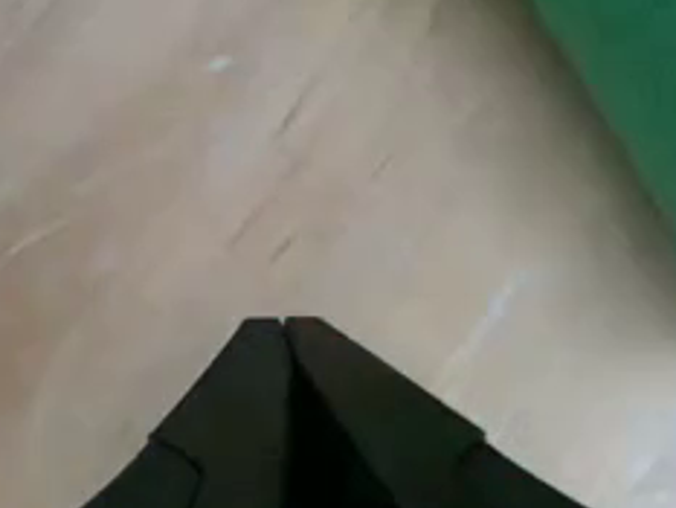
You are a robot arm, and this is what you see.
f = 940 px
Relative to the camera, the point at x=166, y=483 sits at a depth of 3 inches.
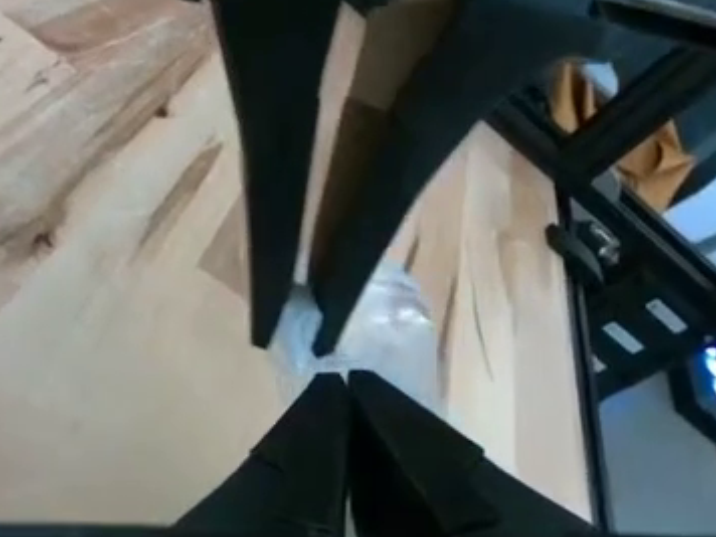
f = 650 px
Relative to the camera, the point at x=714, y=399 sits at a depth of 96 inches.
